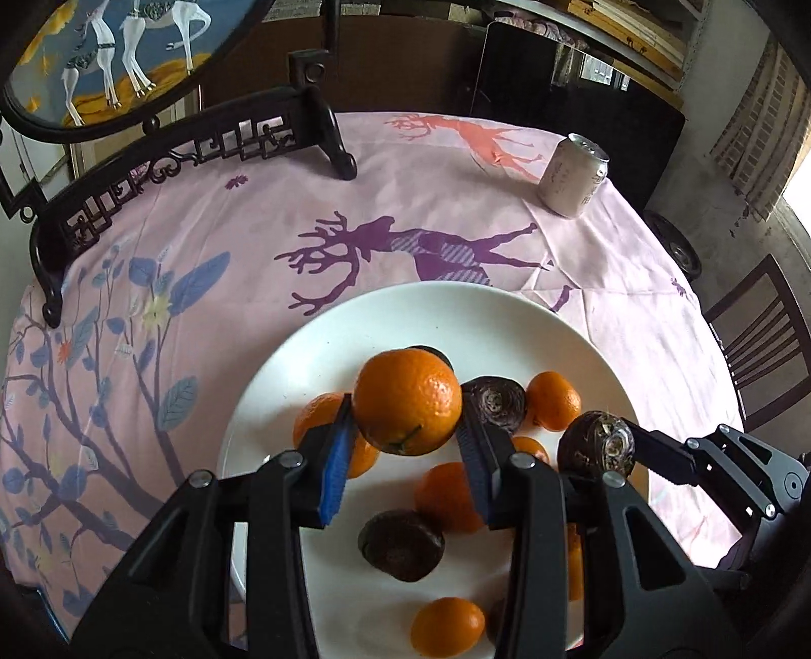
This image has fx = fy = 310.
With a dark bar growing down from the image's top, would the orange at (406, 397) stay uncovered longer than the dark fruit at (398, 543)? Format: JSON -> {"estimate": "no"}
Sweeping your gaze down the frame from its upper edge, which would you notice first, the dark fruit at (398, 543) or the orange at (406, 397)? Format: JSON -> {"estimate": "the orange"}
